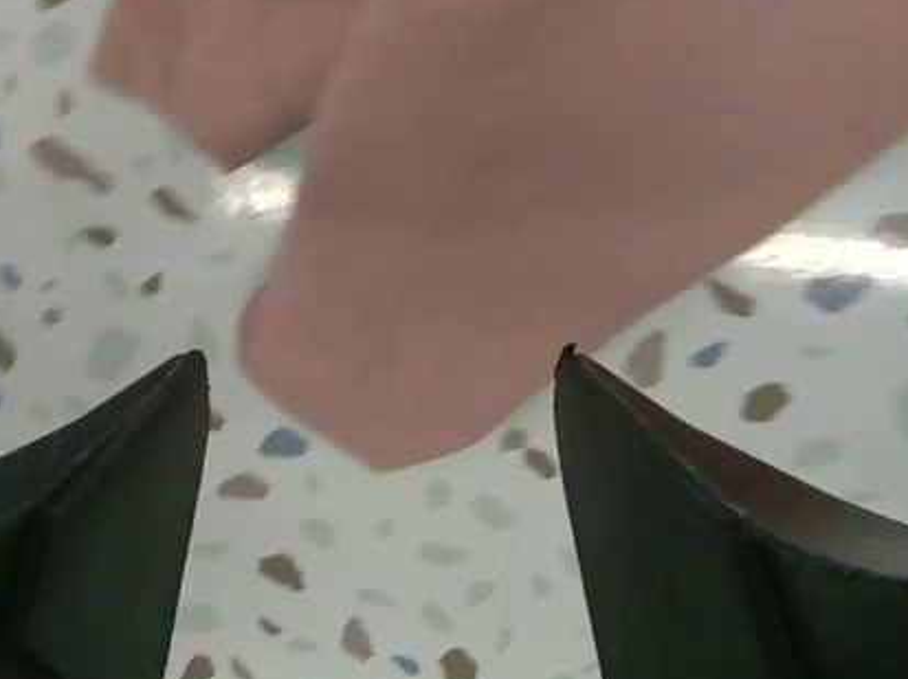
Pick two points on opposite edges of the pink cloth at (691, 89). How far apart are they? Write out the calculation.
Actual size ≈ 15.7 cm
Opposite edges: (358, 1), (889, 142)
Size in pixels = √((889 − 358)² + (142 − 1)²) = 549 px
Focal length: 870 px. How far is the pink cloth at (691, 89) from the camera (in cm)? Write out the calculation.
Depth = focal length × actual size ÷ size in pixels = 870 × 15.7 ÷ 549 = 24.9 cm
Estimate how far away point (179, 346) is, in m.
0.31
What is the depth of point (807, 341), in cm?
26.5
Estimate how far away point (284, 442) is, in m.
0.31
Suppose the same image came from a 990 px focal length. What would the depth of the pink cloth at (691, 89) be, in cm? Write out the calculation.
Depth = focal length × actual size ÷ size in pixels = 990 × 15.7 ÷ 549 = 28.3 cm
